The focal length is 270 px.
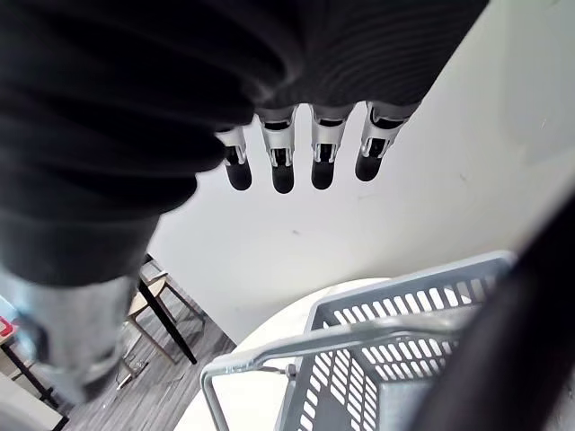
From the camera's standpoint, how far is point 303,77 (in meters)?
0.071

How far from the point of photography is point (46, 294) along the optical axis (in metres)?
0.092

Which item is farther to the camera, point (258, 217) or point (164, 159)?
point (258, 217)

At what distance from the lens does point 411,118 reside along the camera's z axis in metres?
0.453

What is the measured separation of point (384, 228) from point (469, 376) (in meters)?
0.428

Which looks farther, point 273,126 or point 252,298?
point 252,298

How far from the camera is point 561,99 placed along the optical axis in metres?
0.387

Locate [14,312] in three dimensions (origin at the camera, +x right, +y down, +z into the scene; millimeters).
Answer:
(-97, 31, 98)

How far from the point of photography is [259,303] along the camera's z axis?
2.515 feet

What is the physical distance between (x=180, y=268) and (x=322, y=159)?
67.7 cm

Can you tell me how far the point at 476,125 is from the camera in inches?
17.32

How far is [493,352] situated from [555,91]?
1.491ft

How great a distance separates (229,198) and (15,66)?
1.882 feet

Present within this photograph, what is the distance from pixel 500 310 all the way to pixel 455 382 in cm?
5.7

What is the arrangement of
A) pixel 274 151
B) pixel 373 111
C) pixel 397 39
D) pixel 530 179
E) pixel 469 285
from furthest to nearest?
pixel 530 179 > pixel 469 285 > pixel 274 151 > pixel 373 111 > pixel 397 39

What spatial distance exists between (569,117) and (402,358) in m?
0.437

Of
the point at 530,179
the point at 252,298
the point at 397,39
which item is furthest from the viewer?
the point at 252,298

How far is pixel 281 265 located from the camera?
67.8 centimetres

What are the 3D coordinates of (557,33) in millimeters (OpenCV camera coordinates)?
(377, -262, 351)

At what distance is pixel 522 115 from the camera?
16.30 inches

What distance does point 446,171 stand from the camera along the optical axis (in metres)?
0.484

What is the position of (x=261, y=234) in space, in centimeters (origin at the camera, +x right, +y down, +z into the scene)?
(-4.4, 2.1, 64.5)

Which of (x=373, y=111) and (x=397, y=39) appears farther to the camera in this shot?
(x=373, y=111)
